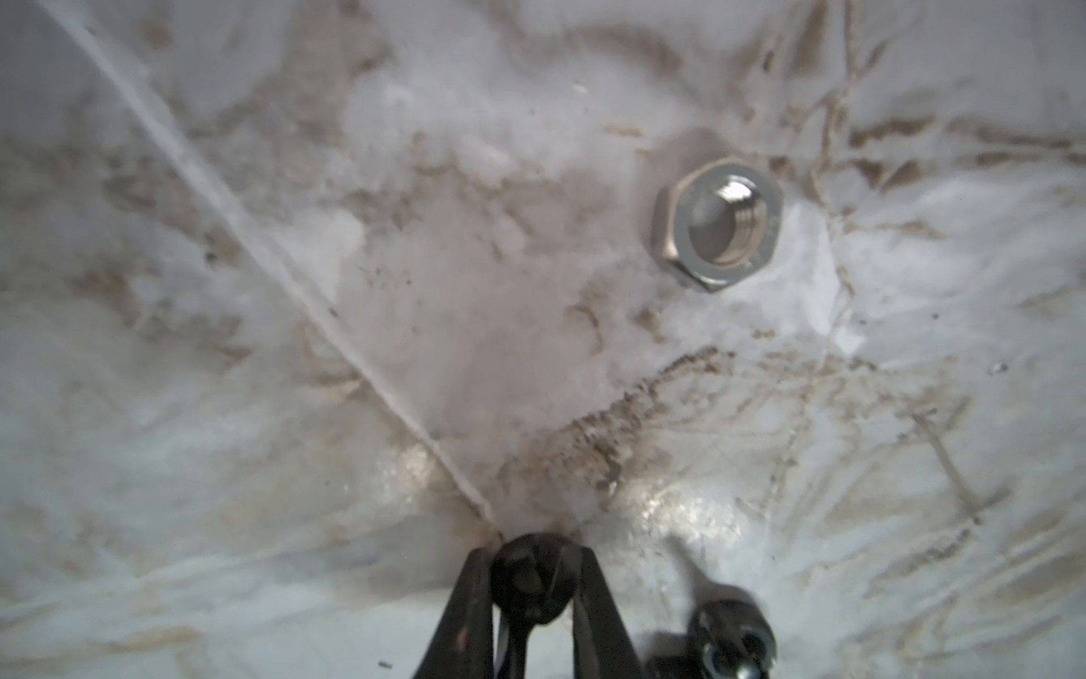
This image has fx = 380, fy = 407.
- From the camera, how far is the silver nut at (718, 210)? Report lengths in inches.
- About 3.0 in.
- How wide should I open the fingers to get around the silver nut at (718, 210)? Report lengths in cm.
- 2.3 cm
